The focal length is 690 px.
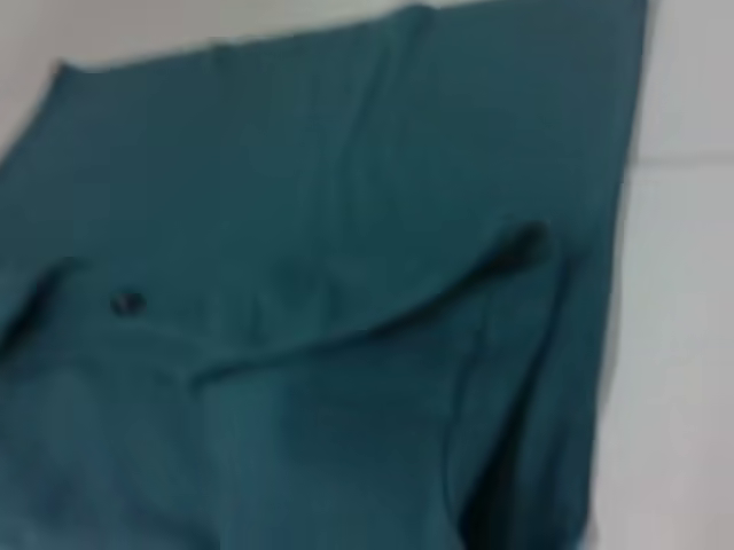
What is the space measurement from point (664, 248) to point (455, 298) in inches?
4.03

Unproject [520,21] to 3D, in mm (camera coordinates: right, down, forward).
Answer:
(103, -180, 492)

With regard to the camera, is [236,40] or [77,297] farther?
[236,40]

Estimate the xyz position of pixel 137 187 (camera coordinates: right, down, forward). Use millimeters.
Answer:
(-179, -68, 529)

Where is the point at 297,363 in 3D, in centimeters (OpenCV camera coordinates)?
(-4.0, 4.5, 36.4)

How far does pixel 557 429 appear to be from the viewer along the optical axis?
295 millimetres

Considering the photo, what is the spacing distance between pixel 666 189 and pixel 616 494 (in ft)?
0.538

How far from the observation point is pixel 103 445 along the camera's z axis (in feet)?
1.229

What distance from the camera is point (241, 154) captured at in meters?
0.510

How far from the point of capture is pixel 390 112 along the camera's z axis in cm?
47.8

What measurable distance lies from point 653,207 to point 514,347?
104 millimetres

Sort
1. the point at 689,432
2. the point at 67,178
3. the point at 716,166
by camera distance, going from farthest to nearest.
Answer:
the point at 67,178
the point at 716,166
the point at 689,432

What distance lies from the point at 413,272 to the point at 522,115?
13.1 centimetres

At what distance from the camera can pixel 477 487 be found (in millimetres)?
292

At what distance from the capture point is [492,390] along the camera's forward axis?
0.315 m

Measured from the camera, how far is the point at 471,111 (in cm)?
44.9

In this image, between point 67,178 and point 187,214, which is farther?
point 67,178

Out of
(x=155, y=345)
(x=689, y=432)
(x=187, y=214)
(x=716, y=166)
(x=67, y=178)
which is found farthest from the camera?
(x=67, y=178)

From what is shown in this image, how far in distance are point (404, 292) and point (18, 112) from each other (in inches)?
20.26

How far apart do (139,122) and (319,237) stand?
258 millimetres

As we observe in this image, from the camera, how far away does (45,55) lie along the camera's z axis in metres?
0.757

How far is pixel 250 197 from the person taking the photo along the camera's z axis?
1.552 ft
